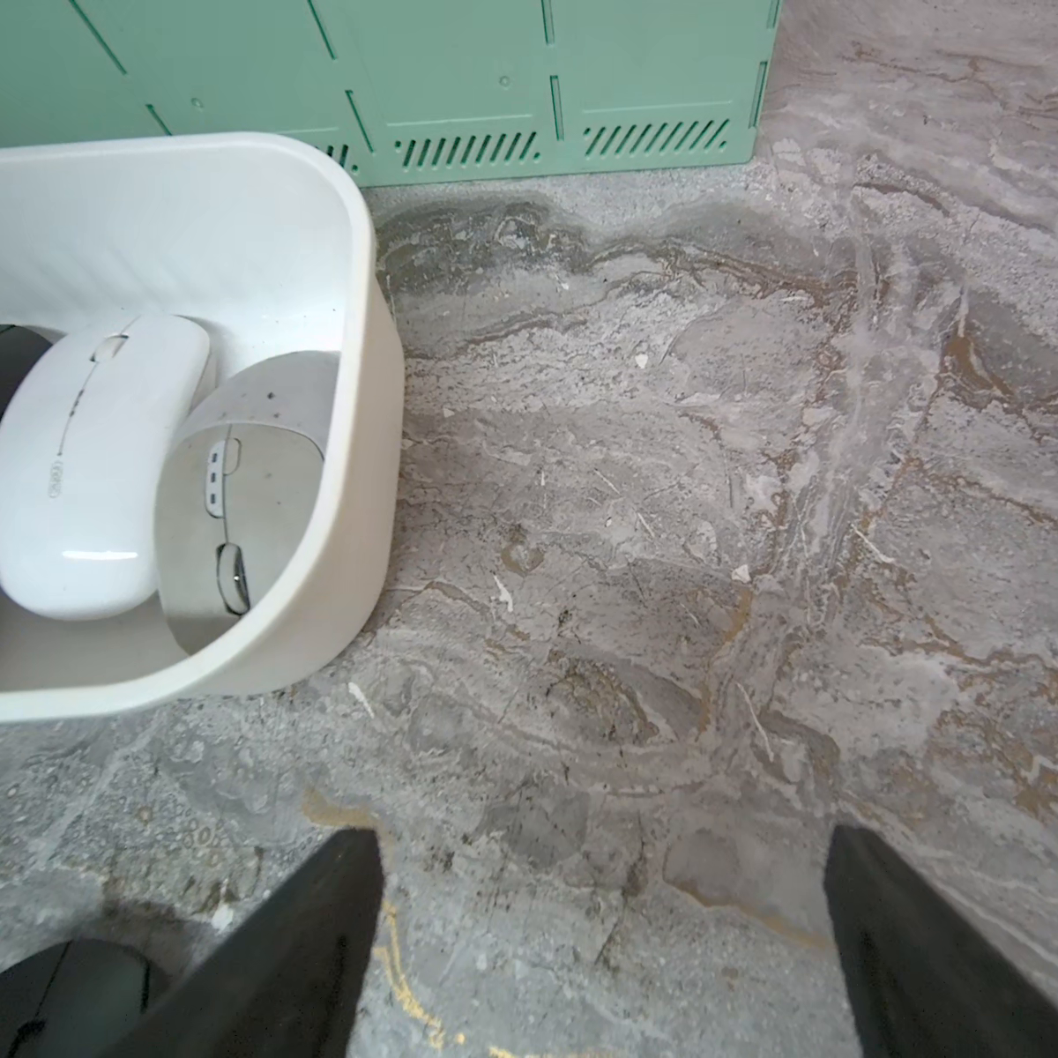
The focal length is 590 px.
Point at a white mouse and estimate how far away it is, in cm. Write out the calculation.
Location: (87, 457)
Opposite edges: (50, 617), (119, 323)
Size in the image = √((119 − 50)² + (617 − 323)²) = 302 px
Physical size ≈ 10.2 cm
Distance from the camera = focal length × physical size ÷ size in the image = 590 × 10.2 ÷ 302 = 19.9 cm
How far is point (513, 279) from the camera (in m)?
0.247
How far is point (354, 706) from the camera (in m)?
0.192
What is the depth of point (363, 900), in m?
0.086
